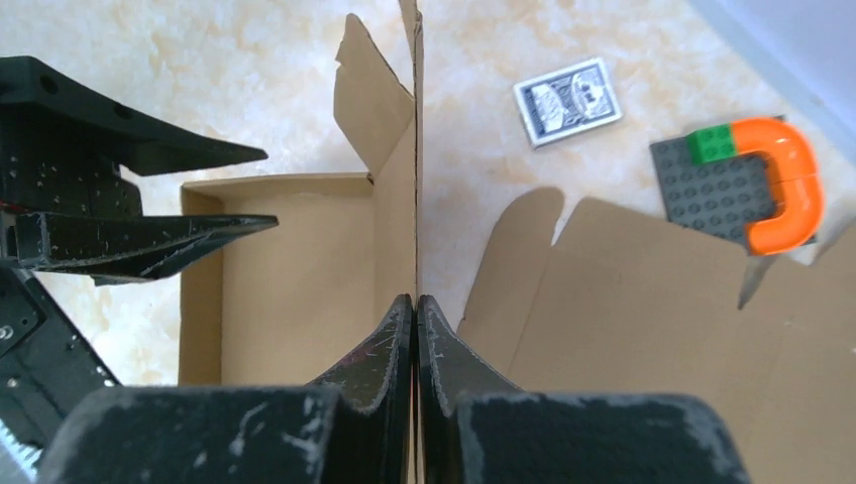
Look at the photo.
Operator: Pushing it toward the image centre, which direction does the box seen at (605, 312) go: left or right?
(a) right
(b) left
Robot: b
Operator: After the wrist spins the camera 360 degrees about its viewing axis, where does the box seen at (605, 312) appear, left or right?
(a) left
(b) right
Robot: b
